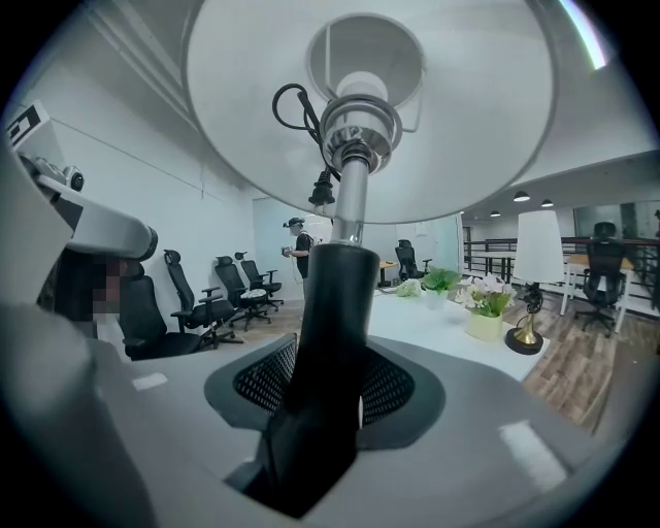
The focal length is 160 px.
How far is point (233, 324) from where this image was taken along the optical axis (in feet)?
6.90

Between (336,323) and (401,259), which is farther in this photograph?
(401,259)

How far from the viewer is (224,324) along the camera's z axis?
2.08 m

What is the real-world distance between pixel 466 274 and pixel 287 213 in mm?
4678

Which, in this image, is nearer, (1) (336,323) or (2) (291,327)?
(1) (336,323)

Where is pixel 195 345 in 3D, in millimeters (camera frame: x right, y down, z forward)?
(-1060, 674, 919)

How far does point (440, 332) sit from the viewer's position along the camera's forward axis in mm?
434

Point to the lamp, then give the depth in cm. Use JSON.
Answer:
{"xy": [333, 300], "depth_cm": 7.9}

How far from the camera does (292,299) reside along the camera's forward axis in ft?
10.57

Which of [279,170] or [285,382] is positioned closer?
[285,382]

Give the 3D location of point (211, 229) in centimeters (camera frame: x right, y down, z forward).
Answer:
(-176.8, -47.9, 200.8)

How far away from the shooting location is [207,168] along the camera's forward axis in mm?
1830

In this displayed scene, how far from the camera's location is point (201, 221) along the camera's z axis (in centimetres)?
178.5

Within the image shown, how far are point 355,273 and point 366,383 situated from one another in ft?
0.24

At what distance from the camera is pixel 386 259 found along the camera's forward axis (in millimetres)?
3406

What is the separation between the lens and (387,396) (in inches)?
2.48

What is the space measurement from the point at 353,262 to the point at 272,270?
3291 millimetres

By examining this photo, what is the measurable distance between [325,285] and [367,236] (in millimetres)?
3431
